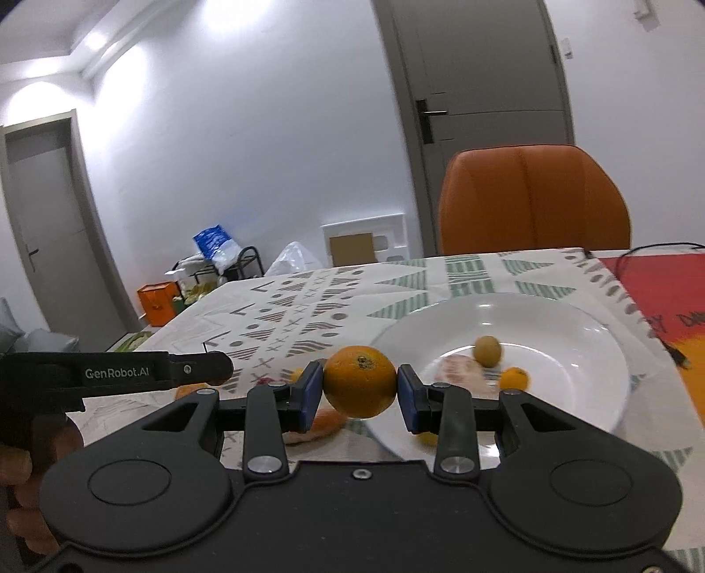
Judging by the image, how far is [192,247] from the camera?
211.1cm

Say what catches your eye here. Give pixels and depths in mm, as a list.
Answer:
- small orange fruit (514, 378): 215 mm
- green-yellow fruit (487, 351): 255 mm
- white plate (586, 335): 224 mm

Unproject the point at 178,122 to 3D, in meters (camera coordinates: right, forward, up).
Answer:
(-1.208, 1.714, 1.111)

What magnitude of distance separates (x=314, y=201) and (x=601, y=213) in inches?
58.03

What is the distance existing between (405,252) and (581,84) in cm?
128.1

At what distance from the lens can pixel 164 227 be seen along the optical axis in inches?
82.56

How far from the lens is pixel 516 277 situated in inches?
15.56

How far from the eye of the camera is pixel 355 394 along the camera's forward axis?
0.118 metres

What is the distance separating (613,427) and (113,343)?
10.234ft

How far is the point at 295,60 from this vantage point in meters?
1.432

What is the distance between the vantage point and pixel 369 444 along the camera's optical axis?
0.221m

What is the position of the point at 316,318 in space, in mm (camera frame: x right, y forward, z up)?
(-57, 412, -35)

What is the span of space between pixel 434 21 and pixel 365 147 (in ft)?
2.599

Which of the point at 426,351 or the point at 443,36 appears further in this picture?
the point at 443,36

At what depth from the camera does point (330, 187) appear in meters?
1.723

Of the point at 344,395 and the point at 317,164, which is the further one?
the point at 317,164

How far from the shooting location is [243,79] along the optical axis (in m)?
1.526

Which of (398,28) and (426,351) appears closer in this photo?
(426,351)
